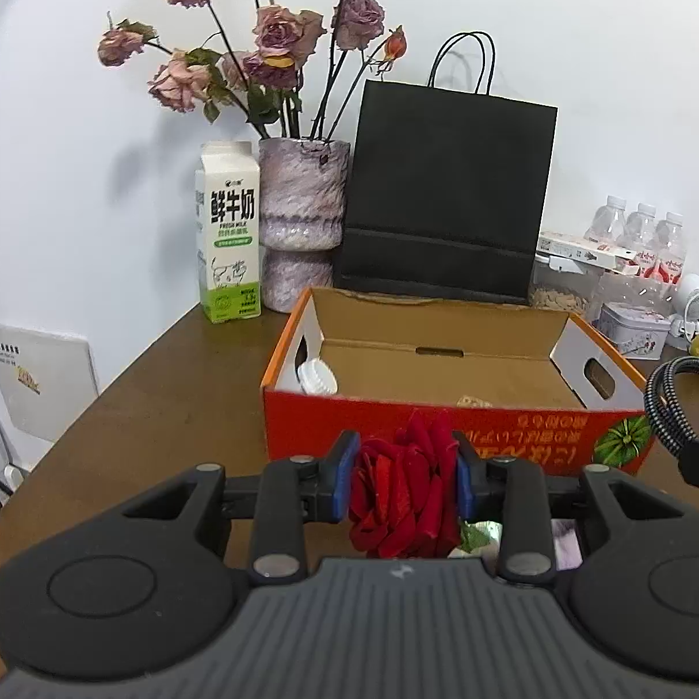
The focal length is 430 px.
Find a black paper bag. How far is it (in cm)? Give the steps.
Pixel: (449, 170)
Opposite edges: (348, 181), (542, 211)
Size in the image = sqrt((542 - 348)^2 + (211 - 181)^2) = 196 px
True size: about 25.2 cm
Distance = focal length * true size / size in the image = 430 * 25.2 / 196 = 55.3 cm
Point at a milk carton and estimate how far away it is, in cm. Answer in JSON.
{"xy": [228, 180], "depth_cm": 46.7}
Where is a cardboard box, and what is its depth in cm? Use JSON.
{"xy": [557, 386], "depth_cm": 47.7}
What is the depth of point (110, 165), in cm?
59.4
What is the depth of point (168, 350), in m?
0.448
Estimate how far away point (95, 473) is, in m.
0.256
